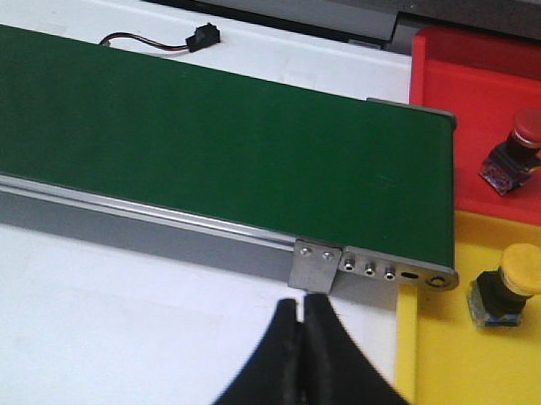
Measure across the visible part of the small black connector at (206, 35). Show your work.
Actual size ≈ 3.7 cm
Edge pixels: (187, 43), (218, 31)
Size in the image = √((218 − 187)² + (43 − 31)²) = 33 px
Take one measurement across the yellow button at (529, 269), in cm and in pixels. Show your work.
Actual size ≈ 3.5 cm
Edge pixels: (529, 244), (529, 294)
Size in the image = 294 − 244 = 50 px
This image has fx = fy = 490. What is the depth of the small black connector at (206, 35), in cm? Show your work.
Depth = focal length × actual size / size in the image = 490 × 3.7 / 33 = 54.9 cm
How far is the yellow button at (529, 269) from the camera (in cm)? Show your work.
Depth = focal length × actual size / size in the image = 490 × 3.5 / 50 = 34.3 cm
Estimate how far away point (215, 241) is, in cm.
40.6
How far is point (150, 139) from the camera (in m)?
0.370
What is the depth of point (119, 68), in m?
0.410
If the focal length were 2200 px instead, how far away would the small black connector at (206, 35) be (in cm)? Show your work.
Depth = focal length × actual size / size in the image = 2200 × 3.7 / 33 = 246.7 cm
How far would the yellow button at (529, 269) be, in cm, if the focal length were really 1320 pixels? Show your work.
Depth = focal length × actual size / size in the image = 1320 × 3.5 / 50 = 92.4 cm
